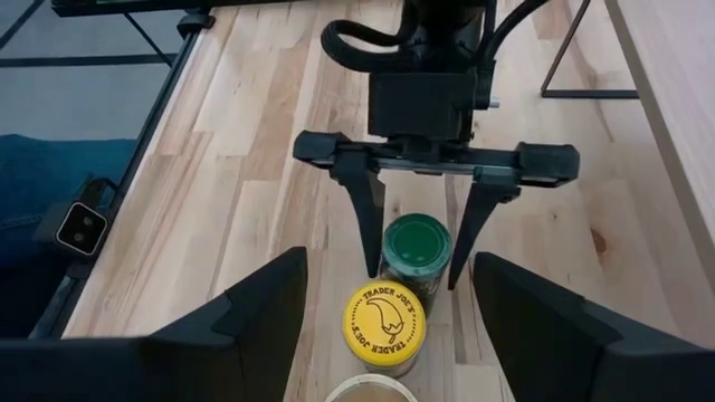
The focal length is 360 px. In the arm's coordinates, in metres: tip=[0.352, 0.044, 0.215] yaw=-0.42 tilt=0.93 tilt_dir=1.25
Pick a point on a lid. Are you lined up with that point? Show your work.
Lid: pixel (383, 316)
Spot straight below the gripper: (403, 343)
Error right in the image ≈ -0.010 m
Error up in the image ≈ 0.015 m
Image right, in the arm's axes = (cos(yaw), sin(yaw)) = (cos(-0.42), sin(-0.42)) = (0.913, -0.408)
Image up, in the arm's axes = (-sin(yaw), cos(yaw)) = (0.408, 0.913)
Move = error right × image right + error up × image up = -0.010 × (0.913, -0.408) + 0.015 × (0.408, 0.913) = (-0.003, 0.018) m
Goal = tip + move = (0.352, 0.044) + (-0.003, 0.018) = (0.349, 0.062) m
Length of the move = √((-0.003)² + 0.018²) = 0.018 m
Lined up (within 0.02 m)? 0.018 < 0.02, so yes
